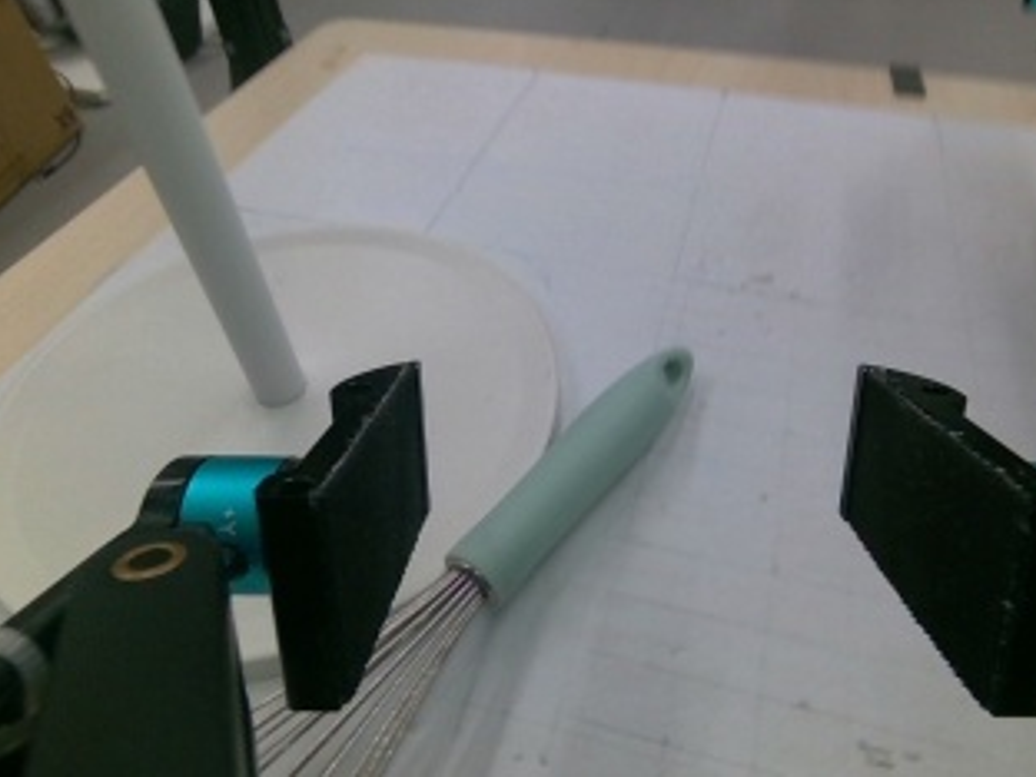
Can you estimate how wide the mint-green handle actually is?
Looks like 0.024 m.

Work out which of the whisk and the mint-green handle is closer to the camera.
The whisk is closest.

